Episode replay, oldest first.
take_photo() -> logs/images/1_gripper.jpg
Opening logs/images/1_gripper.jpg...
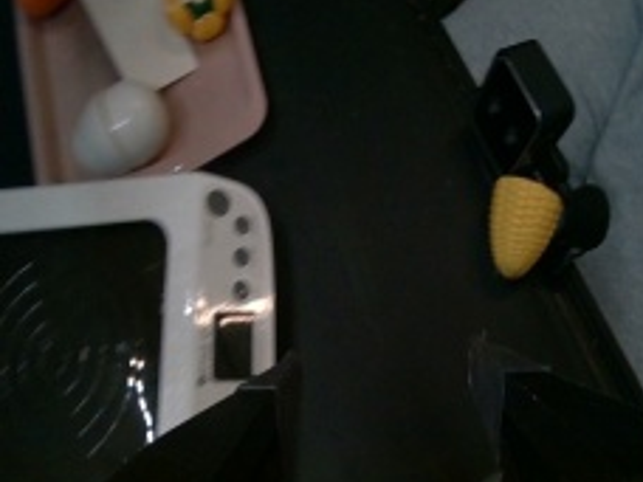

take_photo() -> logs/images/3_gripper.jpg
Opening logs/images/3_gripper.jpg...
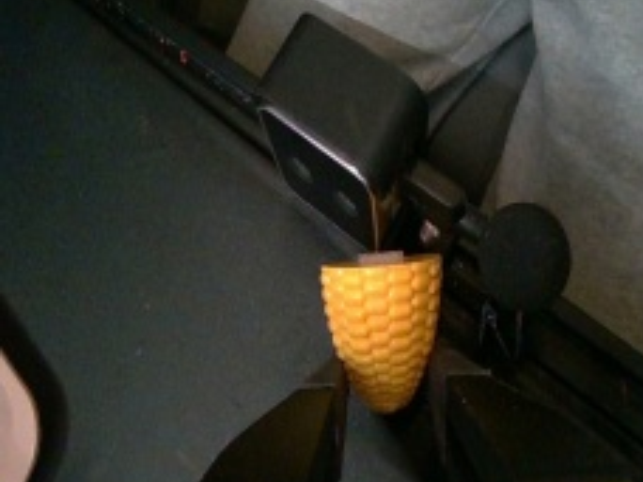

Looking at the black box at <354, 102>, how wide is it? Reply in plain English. For the black box at <354, 102>, the width is 4.6 cm.
